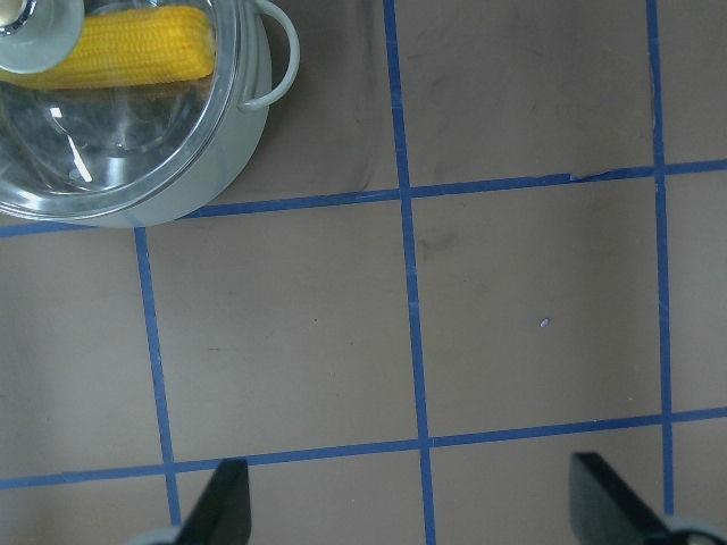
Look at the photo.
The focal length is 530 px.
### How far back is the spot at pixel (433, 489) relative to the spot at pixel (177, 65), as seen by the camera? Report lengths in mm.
131 mm.

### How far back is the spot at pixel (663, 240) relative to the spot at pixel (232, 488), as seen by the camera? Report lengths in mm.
371 mm.

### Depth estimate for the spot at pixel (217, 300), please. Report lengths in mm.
Roughly 483 mm from the viewpoint.

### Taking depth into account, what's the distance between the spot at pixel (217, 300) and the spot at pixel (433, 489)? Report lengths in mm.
About 276 mm apart.

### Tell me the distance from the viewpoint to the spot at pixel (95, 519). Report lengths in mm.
502 mm, roughly.

